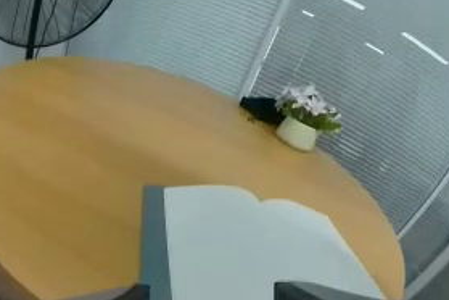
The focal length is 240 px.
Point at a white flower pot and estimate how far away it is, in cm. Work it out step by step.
Location: (293, 131)
Edges: (279, 125), (314, 143)
Size in pixels = √((314 - 279)² + (143 - 125)²) = 39 px
Real size ≈ 11.7 cm
Depth = focal length · real size / size in pixels = 240 · 11.7 / 39 = 72.0 cm
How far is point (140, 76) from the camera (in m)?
0.710
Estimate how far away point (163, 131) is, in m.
0.435
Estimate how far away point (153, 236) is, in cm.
22.6
